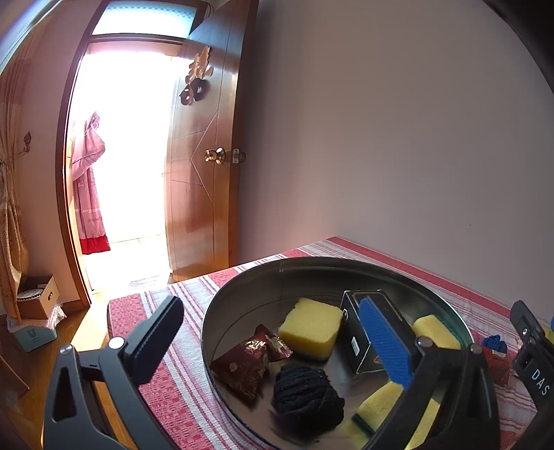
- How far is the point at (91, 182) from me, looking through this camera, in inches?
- approx. 50.2 in
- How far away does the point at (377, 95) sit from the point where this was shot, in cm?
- approx. 40.6 cm
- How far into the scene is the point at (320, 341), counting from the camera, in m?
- approx. 0.173 m
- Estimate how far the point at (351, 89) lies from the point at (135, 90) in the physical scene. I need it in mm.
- approx. 2234 mm
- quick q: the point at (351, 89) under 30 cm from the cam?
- no
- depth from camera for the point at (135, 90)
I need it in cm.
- approx. 147.7 cm
